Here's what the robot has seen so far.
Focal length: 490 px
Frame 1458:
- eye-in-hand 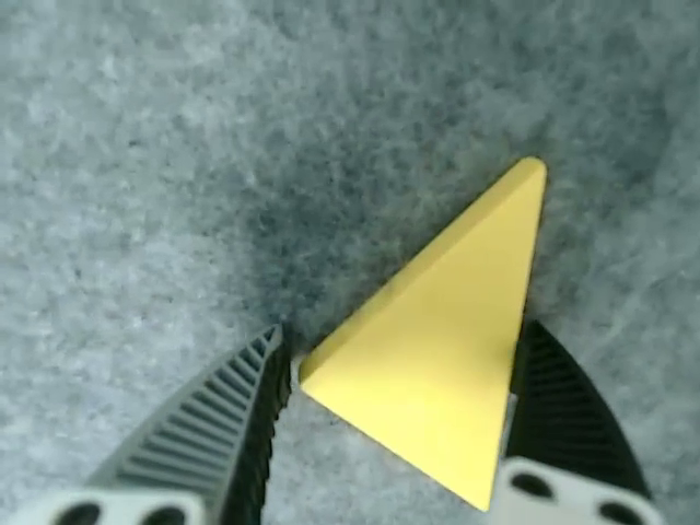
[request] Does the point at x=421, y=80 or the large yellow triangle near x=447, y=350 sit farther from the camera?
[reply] large yellow triangle near x=447, y=350
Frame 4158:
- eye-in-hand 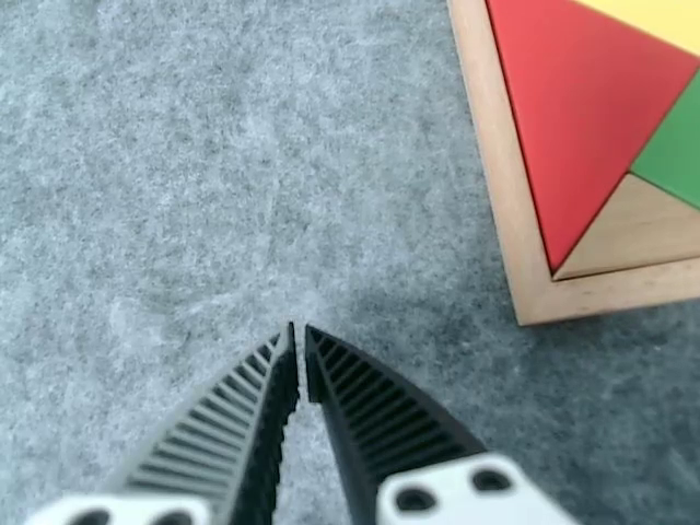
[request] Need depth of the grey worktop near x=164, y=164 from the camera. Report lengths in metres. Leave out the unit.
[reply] 0.171
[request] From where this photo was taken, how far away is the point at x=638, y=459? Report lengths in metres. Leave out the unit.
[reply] 0.120
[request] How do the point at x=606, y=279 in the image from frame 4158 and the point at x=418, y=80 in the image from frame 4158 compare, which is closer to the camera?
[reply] point at x=606, y=279 in the image from frame 4158
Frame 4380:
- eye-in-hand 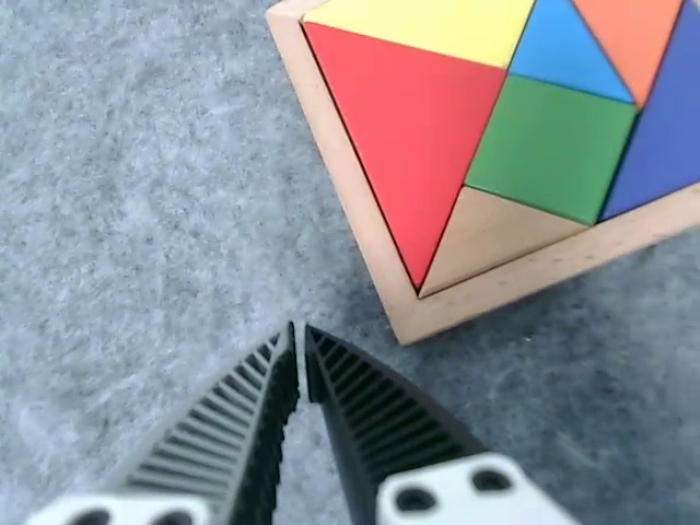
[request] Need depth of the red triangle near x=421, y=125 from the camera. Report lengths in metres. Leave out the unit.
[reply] 0.140
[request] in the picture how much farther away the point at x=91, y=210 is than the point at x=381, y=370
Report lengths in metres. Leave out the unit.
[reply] 0.069
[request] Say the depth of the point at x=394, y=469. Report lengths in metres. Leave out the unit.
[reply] 0.080
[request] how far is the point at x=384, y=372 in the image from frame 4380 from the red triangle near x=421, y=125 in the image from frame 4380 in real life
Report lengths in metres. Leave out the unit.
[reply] 0.073
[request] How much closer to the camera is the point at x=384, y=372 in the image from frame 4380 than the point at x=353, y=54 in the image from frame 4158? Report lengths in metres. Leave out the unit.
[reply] 0.055
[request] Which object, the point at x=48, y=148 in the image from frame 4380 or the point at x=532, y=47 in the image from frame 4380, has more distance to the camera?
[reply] point at x=48, y=148 in the image from frame 4380
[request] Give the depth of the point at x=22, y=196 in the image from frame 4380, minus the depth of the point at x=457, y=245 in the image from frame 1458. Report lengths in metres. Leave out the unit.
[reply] 0.073
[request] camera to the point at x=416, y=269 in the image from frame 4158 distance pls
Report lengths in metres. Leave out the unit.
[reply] 0.142
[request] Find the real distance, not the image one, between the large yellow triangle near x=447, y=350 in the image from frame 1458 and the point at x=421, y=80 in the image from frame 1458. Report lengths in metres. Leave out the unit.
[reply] 0.064
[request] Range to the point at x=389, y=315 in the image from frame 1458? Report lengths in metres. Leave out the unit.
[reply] 0.118
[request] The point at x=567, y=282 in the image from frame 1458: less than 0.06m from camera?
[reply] Nope
